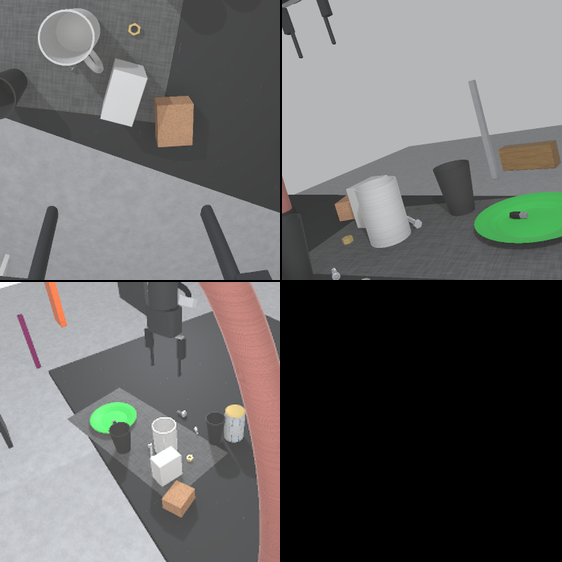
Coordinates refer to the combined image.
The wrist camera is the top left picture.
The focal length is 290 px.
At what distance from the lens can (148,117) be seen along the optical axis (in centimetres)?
55.3

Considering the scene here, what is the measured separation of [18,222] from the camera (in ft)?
4.983

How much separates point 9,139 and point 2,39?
3.019 feet

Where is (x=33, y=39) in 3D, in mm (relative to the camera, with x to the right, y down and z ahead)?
(-186, -181, 471)

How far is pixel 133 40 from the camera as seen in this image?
487mm

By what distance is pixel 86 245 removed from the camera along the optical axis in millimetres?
1620

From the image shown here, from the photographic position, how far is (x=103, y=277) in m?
1.765

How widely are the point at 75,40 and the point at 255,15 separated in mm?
328

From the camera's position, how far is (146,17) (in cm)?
47.0

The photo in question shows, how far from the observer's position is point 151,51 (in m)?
0.497

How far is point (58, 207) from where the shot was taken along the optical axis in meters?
1.479

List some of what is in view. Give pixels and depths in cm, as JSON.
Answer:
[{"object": "box", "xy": [124, 92], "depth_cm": 43.3}, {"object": "mug", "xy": [71, 38], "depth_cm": 47.3}, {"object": "cup", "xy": [0, 93], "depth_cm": 48.5}, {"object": "nut", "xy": [136, 32], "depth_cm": 47.1}]

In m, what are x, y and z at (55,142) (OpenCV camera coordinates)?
(-0.393, 0.008, 1.307)
